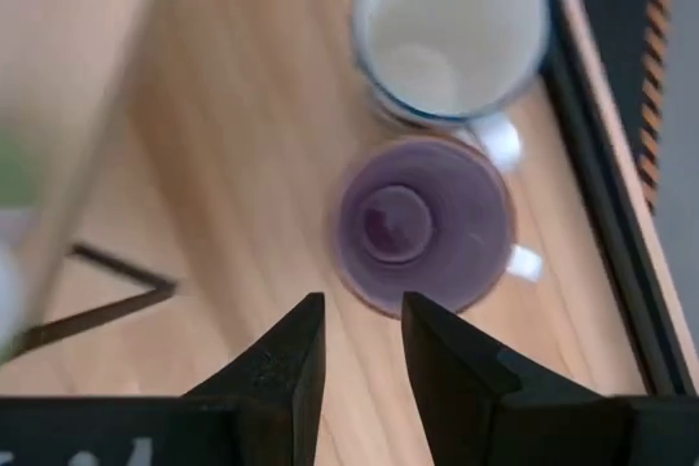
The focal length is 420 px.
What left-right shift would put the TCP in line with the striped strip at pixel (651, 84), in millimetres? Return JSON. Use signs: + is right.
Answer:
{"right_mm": 217}
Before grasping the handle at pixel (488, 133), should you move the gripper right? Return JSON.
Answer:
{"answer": true}
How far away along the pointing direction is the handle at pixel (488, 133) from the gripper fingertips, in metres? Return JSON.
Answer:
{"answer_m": 0.108}
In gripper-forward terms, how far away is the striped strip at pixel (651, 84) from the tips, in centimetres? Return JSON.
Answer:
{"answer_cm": 21.5}
